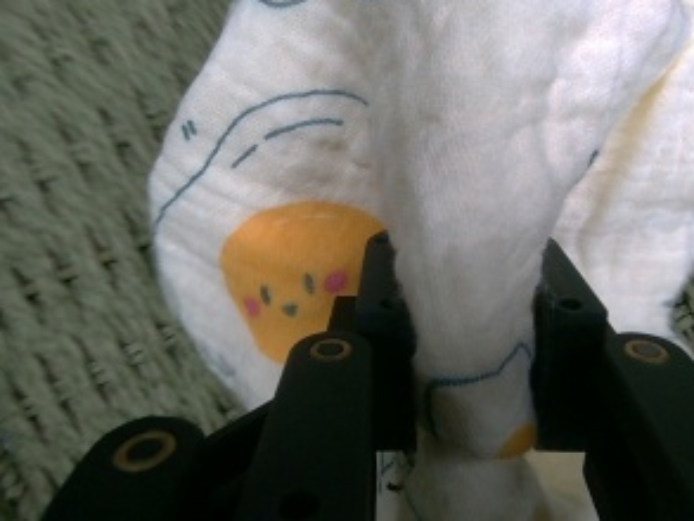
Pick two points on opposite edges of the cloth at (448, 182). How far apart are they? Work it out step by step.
Physical size ≈ 10.5 cm
Edges: (211, 57), (672, 300)
Size in the image = sqrt((672 - 211)^2 + (300 - 57)^2) = 521 px
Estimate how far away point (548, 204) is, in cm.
8.1
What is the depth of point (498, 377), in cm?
7.8
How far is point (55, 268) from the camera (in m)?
0.13
